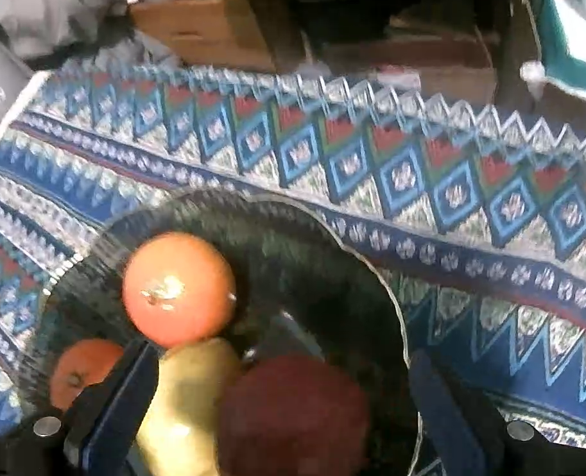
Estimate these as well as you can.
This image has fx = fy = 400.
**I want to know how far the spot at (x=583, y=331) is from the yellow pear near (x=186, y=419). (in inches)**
8.1 inches

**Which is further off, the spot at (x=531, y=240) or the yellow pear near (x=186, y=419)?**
The spot at (x=531, y=240)

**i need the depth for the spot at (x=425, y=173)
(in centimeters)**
23.3 centimeters

